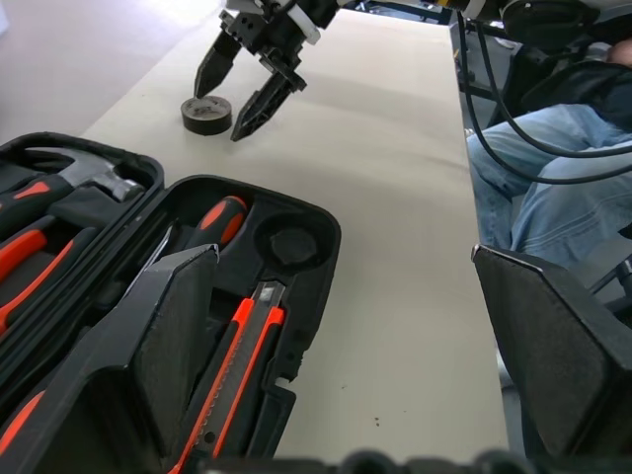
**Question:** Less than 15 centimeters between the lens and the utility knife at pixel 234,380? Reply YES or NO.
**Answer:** NO.

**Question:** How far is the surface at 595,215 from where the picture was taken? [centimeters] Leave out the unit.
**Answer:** 79.5

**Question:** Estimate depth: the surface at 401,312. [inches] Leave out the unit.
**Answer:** 10.8

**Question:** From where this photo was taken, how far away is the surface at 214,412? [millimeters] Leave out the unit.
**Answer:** 201

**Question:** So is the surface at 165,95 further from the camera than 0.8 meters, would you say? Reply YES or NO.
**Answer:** NO.

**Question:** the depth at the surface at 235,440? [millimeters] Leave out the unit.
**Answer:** 195

